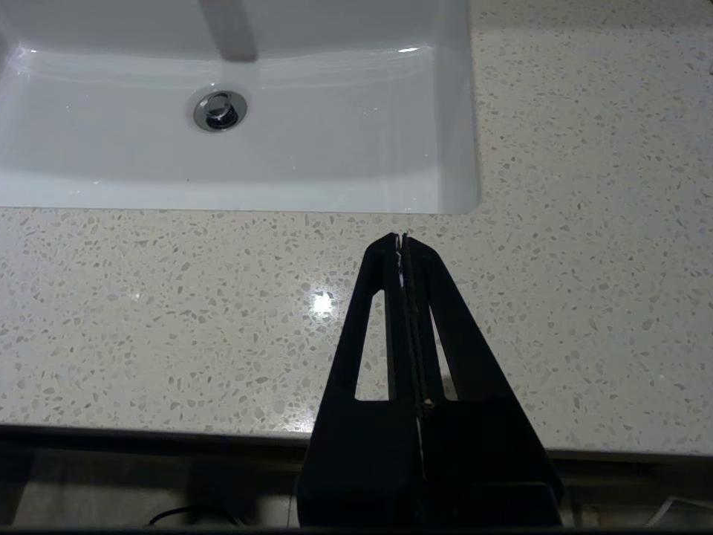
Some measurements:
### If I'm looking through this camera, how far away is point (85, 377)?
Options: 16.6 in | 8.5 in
8.5 in

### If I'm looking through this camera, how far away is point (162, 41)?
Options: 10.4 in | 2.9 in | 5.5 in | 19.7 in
19.7 in

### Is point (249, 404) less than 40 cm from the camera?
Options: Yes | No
Yes

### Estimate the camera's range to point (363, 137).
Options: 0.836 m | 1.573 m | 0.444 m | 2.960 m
0.444 m

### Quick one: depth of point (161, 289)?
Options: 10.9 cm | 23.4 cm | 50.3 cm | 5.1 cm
23.4 cm

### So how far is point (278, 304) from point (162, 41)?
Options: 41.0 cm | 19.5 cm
41.0 cm

